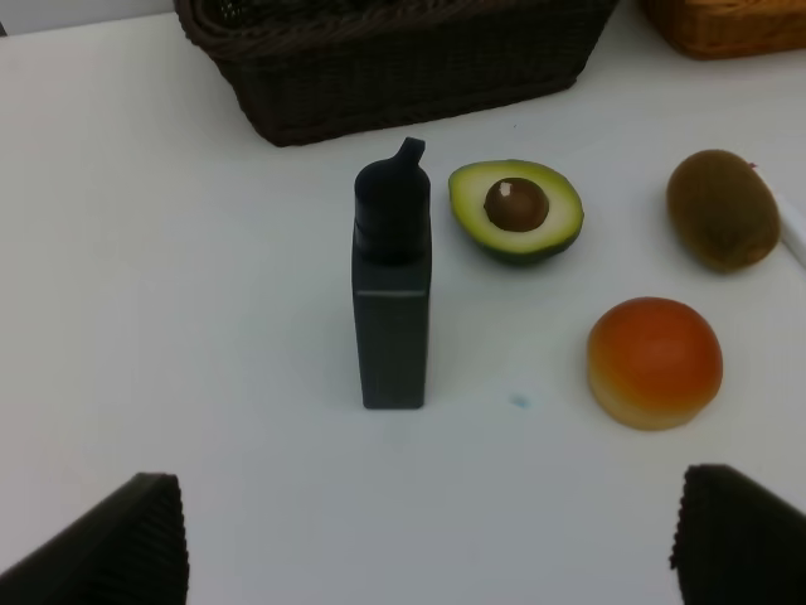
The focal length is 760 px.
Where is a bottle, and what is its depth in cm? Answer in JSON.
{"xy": [393, 188], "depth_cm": 29.0}
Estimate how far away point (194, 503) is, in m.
0.391
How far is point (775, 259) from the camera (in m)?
0.491
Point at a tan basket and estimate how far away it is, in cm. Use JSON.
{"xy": [703, 28], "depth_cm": 57.9}
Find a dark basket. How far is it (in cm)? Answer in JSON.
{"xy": [317, 69], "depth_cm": 49.0}
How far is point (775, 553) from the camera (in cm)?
9.0
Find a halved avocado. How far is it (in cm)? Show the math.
Position in the image: (516, 207)
Opposite edges: (454, 212), (583, 212)
Size in the image = 583 − 454 = 129 px
Real size ≈ 7.9 cm
Depth = focal length × real size / size in the image = 760 × 7.9 / 129 = 46.5 cm
